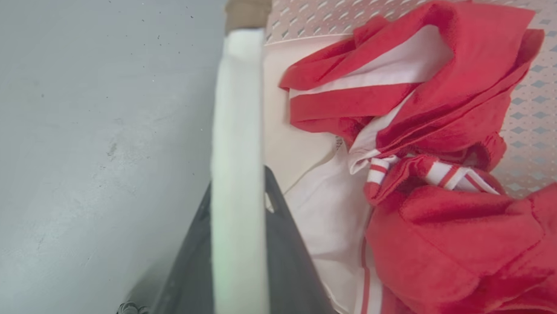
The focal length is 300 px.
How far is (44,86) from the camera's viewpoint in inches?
15.64

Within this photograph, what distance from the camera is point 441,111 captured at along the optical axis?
0.677ft

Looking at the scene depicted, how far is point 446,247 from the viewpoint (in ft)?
0.617

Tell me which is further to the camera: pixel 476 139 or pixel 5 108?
pixel 5 108

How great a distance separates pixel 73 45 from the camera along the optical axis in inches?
15.75

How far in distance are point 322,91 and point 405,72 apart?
0.057m

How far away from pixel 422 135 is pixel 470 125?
0.032 metres

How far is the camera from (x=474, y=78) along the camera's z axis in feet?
0.624

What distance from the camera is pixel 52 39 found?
0.393 metres

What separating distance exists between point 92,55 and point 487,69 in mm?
464

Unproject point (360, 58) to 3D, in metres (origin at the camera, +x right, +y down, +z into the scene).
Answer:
(0.056, -0.067, 0.207)

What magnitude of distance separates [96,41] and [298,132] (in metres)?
0.353

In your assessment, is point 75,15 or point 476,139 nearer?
point 476,139

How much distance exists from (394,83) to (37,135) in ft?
1.538

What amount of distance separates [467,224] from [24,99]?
541 mm

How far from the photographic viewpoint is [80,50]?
403 mm

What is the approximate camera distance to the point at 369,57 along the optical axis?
20.6 centimetres

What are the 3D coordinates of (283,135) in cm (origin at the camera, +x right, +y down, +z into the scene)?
(0.4, -1.8, 24.7)

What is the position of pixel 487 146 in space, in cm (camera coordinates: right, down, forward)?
(14.8, -0.8, 22.0)

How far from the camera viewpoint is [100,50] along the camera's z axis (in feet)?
1.331
